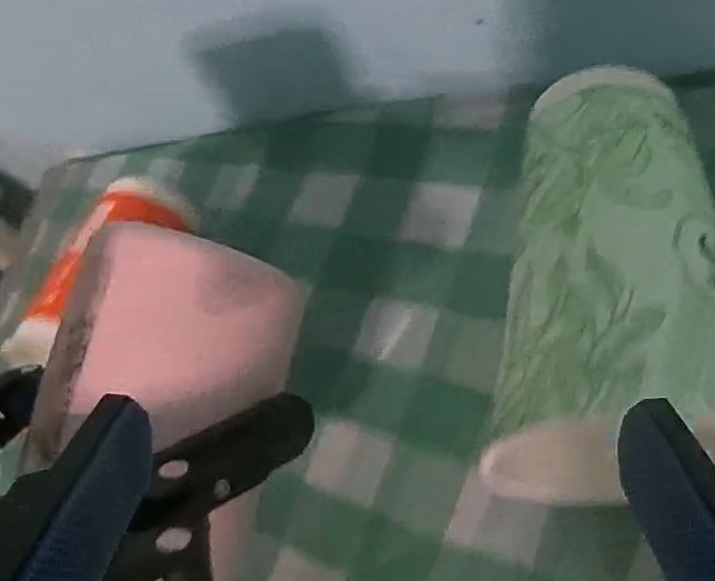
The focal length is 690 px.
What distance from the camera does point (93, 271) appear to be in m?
0.171

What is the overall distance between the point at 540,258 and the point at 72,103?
1.216ft

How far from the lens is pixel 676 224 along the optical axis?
0.577ft

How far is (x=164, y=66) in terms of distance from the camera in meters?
0.365

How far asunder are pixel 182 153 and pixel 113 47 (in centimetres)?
9.1

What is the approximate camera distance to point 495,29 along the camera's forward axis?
27.2cm

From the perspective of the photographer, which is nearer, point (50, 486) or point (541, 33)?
point (50, 486)

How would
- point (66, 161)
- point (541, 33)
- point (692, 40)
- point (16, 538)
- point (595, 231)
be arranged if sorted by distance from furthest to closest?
point (66, 161) > point (541, 33) > point (692, 40) > point (595, 231) > point (16, 538)

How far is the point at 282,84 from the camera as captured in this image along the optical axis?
0.356 meters

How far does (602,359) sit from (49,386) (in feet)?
0.469

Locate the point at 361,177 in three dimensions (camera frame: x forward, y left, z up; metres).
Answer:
(0.337, -0.002, 0.056)

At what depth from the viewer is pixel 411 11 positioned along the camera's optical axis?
10.84 inches

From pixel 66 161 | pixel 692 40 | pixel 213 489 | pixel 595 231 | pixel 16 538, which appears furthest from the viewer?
pixel 66 161

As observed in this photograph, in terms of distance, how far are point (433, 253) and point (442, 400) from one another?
0.066 meters

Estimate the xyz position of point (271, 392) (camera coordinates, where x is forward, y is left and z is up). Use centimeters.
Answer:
(18.2, 2.3, -2.7)

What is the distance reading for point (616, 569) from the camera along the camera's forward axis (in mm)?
208

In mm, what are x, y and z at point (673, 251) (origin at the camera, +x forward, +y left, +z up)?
(170, -84, 9)

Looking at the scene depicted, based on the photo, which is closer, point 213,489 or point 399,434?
point 213,489

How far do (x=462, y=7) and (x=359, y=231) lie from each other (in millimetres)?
115

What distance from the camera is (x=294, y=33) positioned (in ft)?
1.016

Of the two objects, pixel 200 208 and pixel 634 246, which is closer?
pixel 634 246

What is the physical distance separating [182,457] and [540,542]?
0.444ft

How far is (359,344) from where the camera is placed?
11.80 inches
